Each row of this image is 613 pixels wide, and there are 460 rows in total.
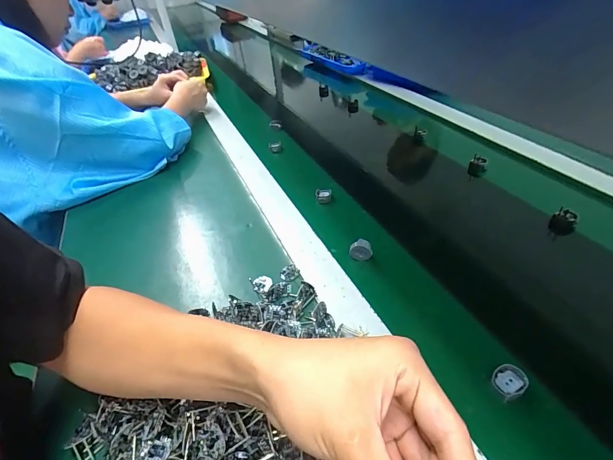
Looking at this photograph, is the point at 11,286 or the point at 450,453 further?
the point at 11,286

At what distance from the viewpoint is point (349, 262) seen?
46.3cm

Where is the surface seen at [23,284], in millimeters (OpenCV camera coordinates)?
(-205, 39, 246)

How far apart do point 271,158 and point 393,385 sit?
61.8 centimetres

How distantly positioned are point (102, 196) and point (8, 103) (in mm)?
187

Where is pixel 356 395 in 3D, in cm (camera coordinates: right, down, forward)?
(2.5, 8.2, 16.8)

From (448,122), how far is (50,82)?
2.413ft

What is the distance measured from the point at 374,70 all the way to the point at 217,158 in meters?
0.540

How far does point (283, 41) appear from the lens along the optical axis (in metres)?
1.559

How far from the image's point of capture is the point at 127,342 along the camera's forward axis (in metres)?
0.265

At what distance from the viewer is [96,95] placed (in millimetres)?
601

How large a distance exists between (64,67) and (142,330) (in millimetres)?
554

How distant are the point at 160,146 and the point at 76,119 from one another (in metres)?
0.137

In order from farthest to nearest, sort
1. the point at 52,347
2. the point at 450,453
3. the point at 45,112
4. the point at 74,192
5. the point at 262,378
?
the point at 74,192 > the point at 45,112 > the point at 52,347 > the point at 262,378 > the point at 450,453

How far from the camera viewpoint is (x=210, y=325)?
9.54 inches

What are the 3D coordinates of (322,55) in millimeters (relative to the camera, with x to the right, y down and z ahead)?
(53, -591, 1156)

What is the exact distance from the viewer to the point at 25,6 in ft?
1.983

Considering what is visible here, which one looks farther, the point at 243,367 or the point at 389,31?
the point at 389,31

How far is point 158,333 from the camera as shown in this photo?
255mm

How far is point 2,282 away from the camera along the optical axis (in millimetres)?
232

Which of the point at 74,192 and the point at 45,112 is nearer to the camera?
the point at 45,112

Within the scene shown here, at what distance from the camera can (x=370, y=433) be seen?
0.522ft

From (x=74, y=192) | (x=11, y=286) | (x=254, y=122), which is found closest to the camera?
(x=11, y=286)
